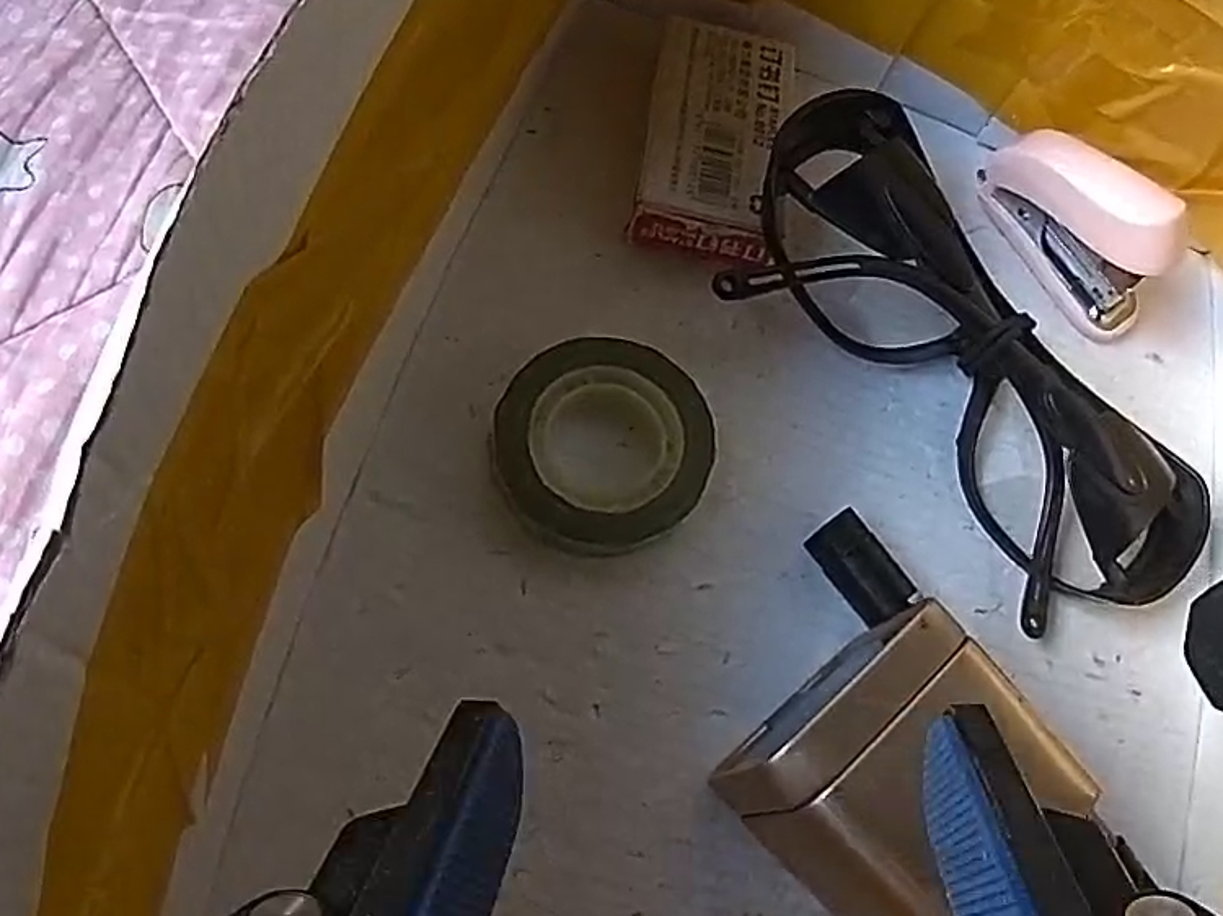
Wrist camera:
Prompt: If the pink stapler were packed so it is in the same image column as the tape roll, would that mean pushing it right? Format: JSON
Response: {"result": "no"}

Prompt: With 12 o'clock as straight ahead, which is closer to the direction of the white foam box at (331, 48) for a viewer in front of the camera looking back at it: 9 o'clock or 3 o'clock? Format: JSON
Response: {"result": "3 o'clock"}

Prompt: If the tape roll and the pink stapler traded places, would the tape roll end up to the right or left of the pink stapler? Format: JSON
Response: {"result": "right"}

Prompt: Scanning the photo from top to bottom, do you reach the pink stapler before the tape roll? Format: JSON
Response: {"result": "yes"}

